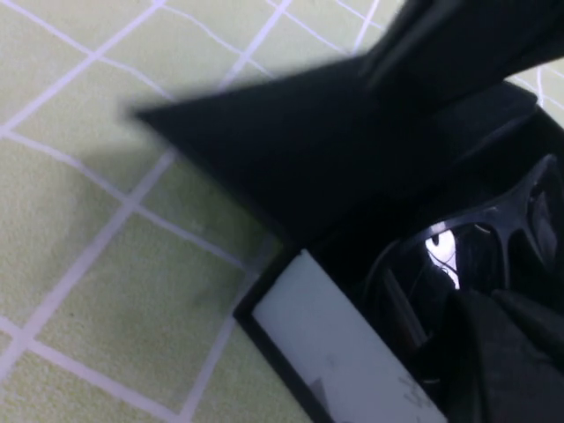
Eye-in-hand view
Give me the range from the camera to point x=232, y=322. 142 mm
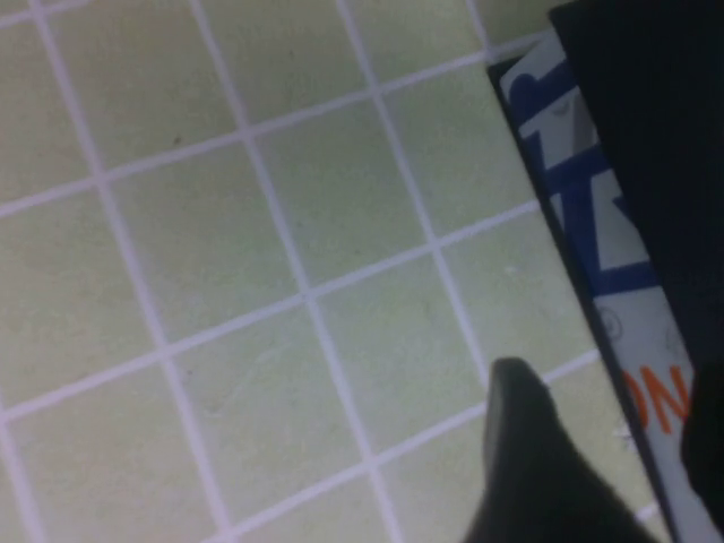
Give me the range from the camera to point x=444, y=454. 193 mm
